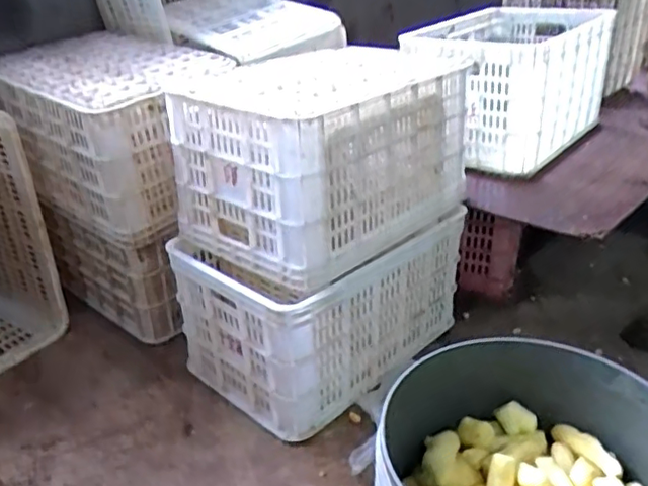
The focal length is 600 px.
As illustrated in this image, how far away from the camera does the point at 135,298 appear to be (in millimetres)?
1304

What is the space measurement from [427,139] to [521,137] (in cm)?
33.4

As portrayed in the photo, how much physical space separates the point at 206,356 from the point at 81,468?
0.288 metres

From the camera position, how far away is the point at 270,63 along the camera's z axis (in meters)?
1.205

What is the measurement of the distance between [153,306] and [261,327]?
16.32 inches

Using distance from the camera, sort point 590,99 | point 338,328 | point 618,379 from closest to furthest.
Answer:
point 618,379 < point 338,328 < point 590,99

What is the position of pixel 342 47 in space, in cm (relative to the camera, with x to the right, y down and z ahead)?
(4.2, -44.2, 135.4)

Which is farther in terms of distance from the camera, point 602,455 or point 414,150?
point 414,150

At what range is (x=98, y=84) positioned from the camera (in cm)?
112.1

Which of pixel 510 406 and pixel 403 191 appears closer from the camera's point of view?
pixel 510 406

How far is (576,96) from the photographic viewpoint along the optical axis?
147.2 cm

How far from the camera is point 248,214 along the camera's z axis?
3.310 ft

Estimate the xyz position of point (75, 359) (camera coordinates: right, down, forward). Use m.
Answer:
(-0.537, 0.253, 1.297)

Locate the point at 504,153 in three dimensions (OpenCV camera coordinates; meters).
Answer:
(0.407, -0.202, 1.352)

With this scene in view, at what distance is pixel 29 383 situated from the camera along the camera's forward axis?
1.270 m

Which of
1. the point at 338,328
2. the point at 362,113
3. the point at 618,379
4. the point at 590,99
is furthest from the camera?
the point at 590,99

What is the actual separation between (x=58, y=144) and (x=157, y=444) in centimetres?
61.7

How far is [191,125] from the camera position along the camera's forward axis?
1.037 meters

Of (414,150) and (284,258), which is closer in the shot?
(284,258)

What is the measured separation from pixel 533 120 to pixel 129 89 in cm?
84.3

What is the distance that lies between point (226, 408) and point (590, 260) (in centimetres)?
111.3

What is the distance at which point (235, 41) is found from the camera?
1.320 m

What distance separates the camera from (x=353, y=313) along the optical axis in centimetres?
106.5
